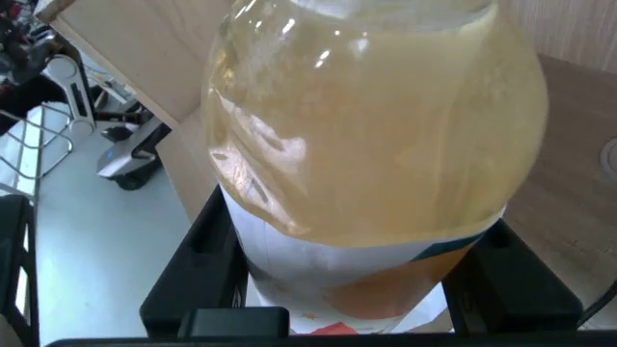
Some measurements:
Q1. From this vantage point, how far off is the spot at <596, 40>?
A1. 30.0cm.

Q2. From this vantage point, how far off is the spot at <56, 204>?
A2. 196.1cm.

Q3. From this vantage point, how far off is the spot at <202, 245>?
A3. 8.2cm.

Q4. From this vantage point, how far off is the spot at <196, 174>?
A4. 53.4cm.

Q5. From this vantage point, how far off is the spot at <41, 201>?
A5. 205.5cm.

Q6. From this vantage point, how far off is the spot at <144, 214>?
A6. 158.4cm.

